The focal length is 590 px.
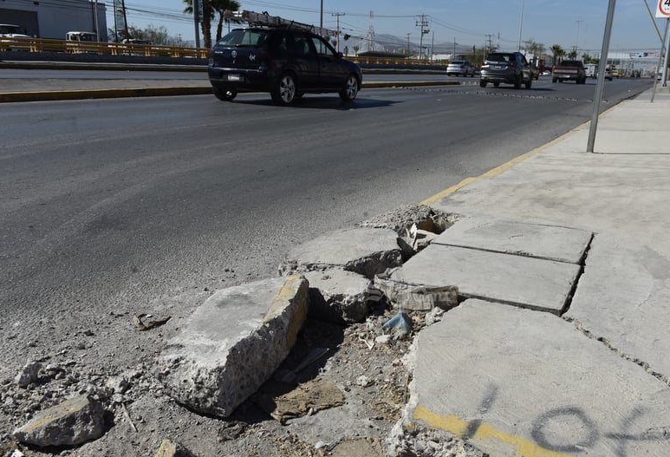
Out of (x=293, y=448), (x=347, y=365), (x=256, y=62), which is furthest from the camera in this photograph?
(x=256, y=62)

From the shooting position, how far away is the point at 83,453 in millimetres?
2028

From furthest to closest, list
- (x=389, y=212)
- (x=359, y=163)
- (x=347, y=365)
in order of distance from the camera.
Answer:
1. (x=359, y=163)
2. (x=389, y=212)
3. (x=347, y=365)

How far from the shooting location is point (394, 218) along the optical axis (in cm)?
439

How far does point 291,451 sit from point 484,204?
3210 millimetres

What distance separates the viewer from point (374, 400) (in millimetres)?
2324

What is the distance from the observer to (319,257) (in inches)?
136

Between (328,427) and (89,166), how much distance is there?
5006 mm

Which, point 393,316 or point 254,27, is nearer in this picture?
point 393,316

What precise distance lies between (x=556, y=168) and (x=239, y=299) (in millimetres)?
4767

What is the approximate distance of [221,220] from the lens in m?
4.61

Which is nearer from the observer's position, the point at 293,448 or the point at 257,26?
the point at 293,448

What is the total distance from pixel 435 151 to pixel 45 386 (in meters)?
6.79

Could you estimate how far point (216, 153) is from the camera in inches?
288

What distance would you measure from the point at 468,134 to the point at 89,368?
8877mm

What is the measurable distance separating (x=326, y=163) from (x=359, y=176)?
2.58 ft

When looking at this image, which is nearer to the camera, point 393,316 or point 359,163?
point 393,316

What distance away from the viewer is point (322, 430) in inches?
85.2

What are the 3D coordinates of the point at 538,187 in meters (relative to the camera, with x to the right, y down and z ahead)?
(1.89, -0.38, 5.44)

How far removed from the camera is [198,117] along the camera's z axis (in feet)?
35.8

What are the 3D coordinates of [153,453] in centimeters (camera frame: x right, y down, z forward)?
(-62, 77, 202)

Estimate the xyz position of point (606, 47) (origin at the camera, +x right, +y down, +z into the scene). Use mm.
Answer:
(3216, -2147, 6962)

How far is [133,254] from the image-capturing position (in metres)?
3.81
